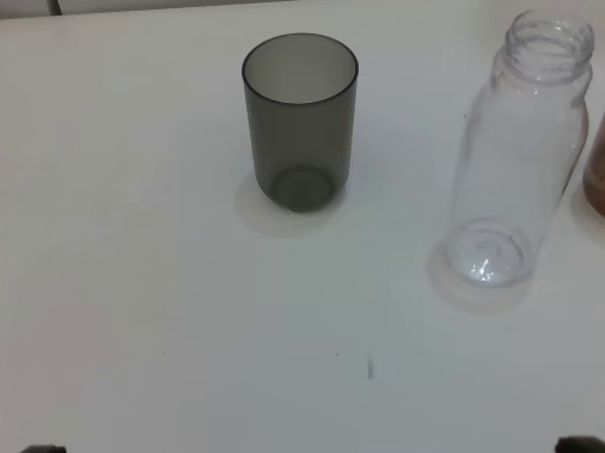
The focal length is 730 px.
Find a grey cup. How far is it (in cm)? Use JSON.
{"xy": [300, 120], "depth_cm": 41.6}
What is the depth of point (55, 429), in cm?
38.9
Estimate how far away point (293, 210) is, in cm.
48.3
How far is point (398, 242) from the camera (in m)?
0.463
